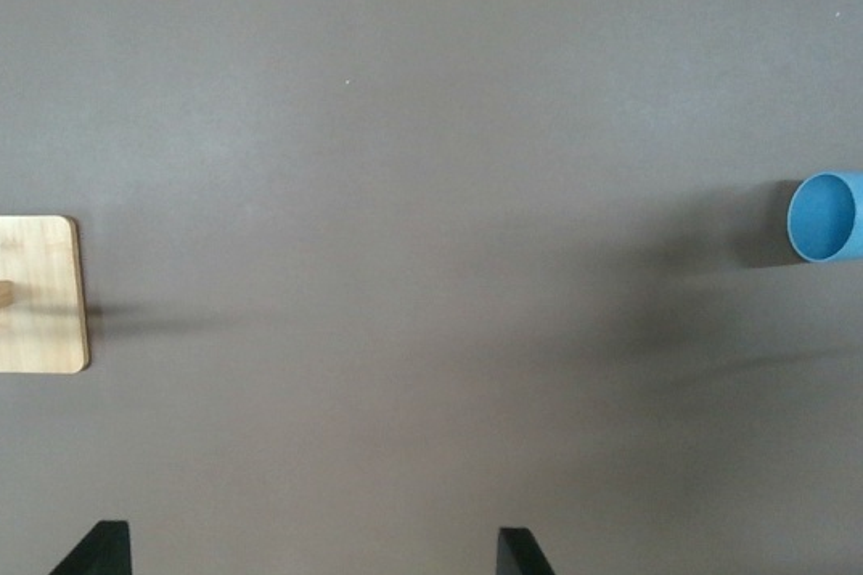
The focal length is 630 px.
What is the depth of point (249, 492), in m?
0.67
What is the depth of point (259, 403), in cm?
64.3
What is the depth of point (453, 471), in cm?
65.0
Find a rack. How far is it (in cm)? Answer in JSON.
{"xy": [2, 293], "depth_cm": 60.2}
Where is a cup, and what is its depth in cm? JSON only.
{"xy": [825, 217], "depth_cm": 54.6}
